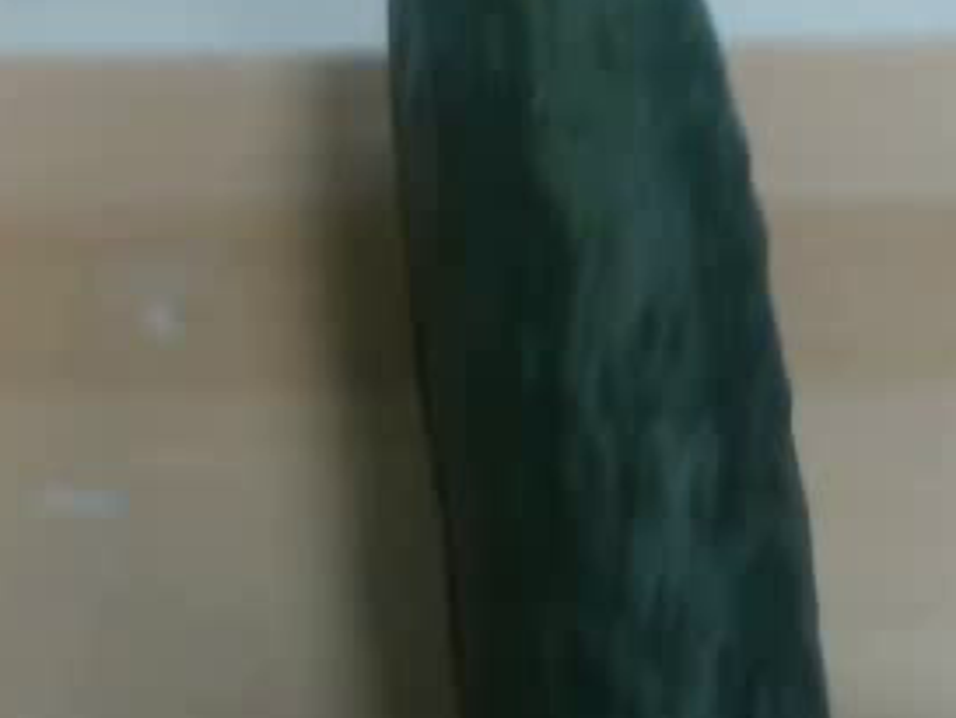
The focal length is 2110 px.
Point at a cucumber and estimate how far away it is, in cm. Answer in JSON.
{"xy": [597, 341], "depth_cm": 20.1}
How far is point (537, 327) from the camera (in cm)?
20.4
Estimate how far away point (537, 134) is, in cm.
20.8
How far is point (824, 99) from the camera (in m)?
0.26
